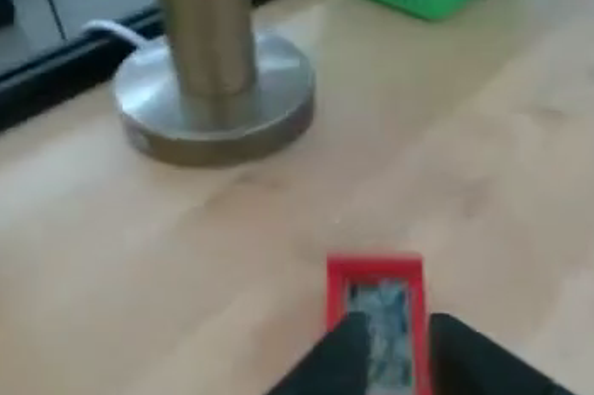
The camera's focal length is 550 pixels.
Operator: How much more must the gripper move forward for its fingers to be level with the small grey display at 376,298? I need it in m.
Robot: Around 0.073 m to go.
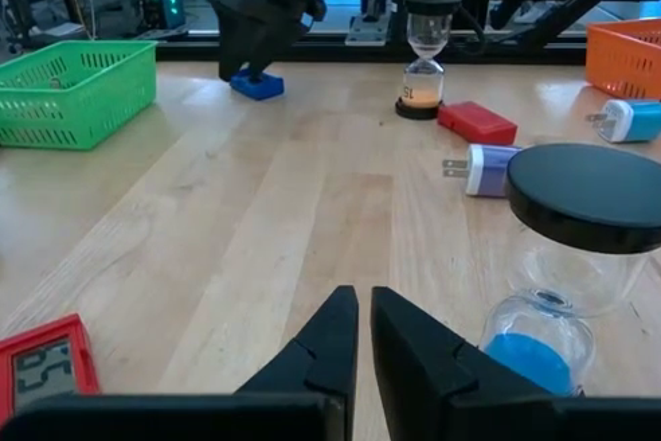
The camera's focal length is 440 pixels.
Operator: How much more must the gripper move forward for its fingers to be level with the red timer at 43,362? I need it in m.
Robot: Around 0.053 m to go.
